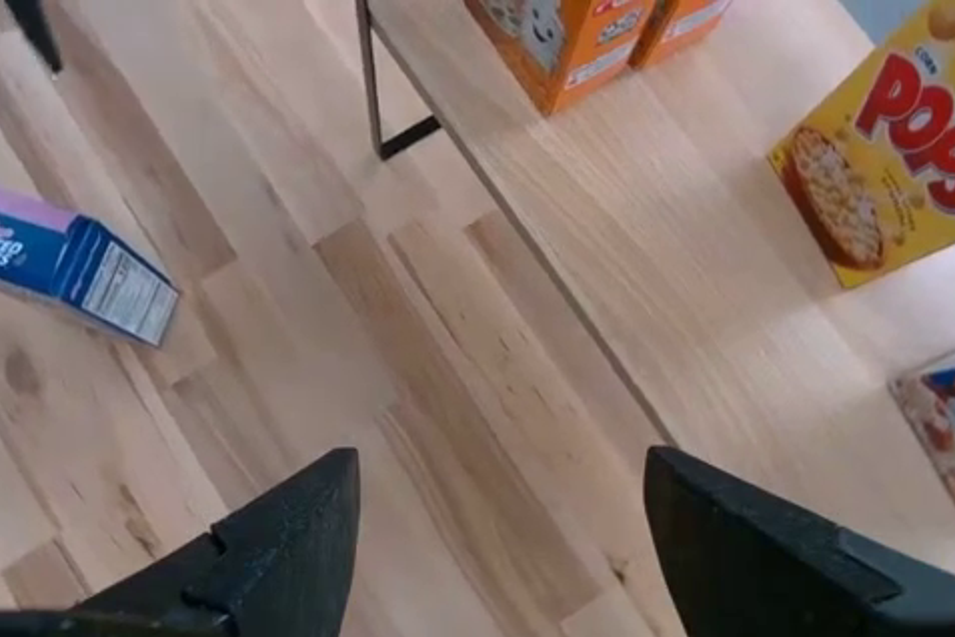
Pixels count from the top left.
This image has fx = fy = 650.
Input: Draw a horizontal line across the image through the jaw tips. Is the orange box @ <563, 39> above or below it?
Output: above
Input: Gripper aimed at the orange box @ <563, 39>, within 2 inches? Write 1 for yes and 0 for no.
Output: 0
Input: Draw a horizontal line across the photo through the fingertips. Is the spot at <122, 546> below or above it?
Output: below
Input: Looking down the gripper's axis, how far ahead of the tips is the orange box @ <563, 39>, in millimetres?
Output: 177 millimetres
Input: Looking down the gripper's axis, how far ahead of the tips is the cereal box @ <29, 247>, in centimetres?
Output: 19.8 centimetres
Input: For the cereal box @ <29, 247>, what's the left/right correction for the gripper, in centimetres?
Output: left 20.3 centimetres
